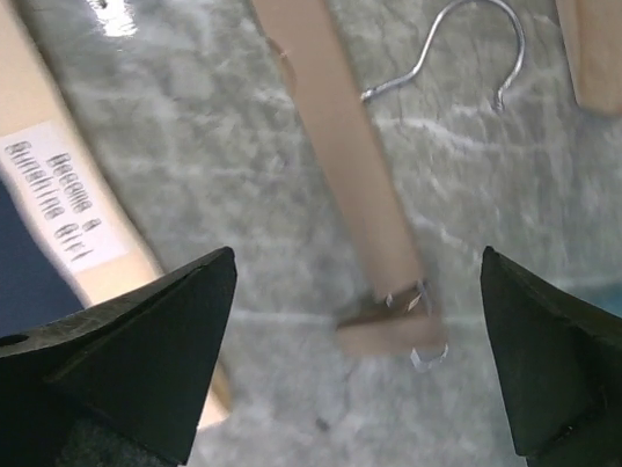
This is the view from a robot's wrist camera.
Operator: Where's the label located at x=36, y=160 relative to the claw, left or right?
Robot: Easy: left.
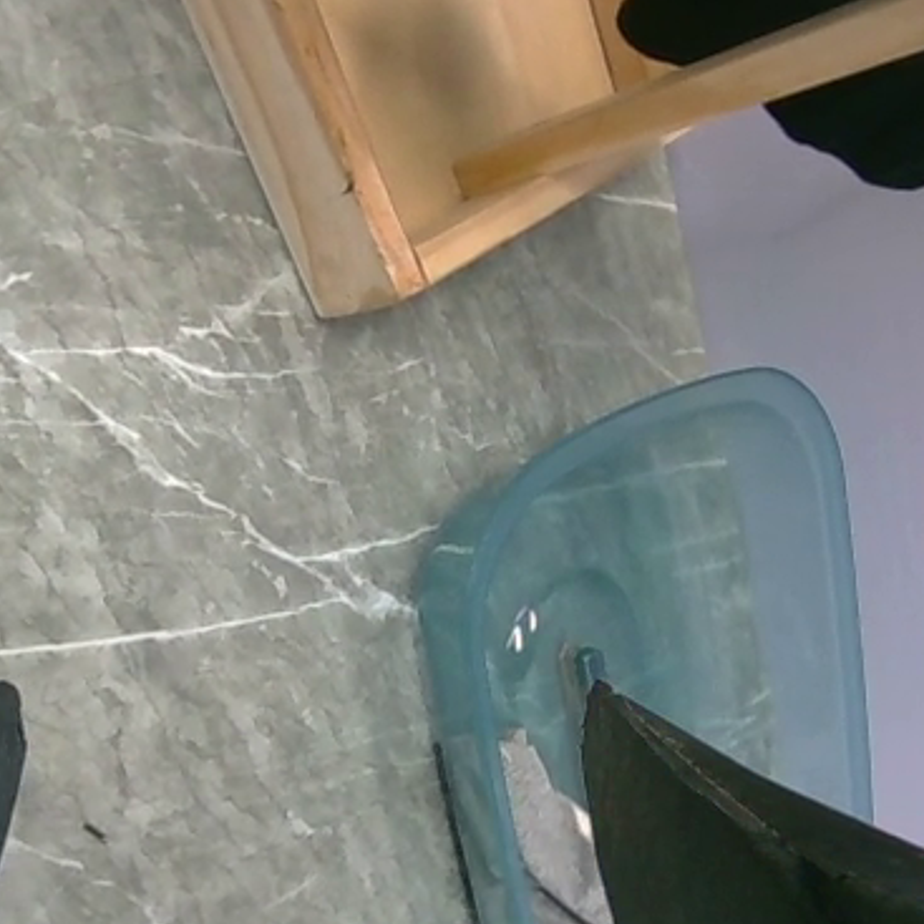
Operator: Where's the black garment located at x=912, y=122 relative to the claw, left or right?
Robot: Easy: right.
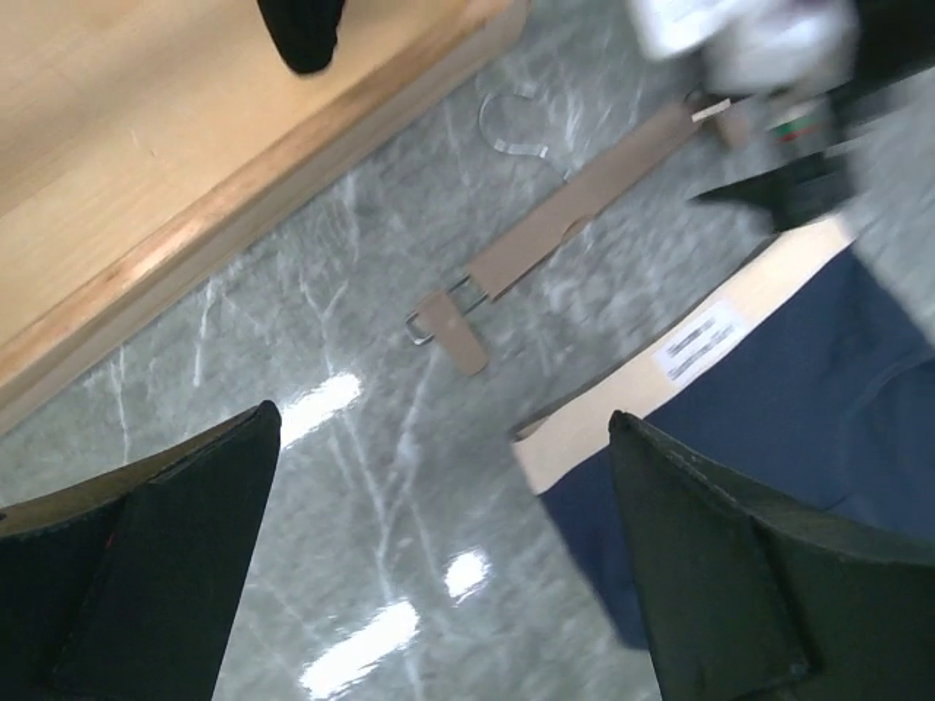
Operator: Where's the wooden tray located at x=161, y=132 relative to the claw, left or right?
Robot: Easy: left.
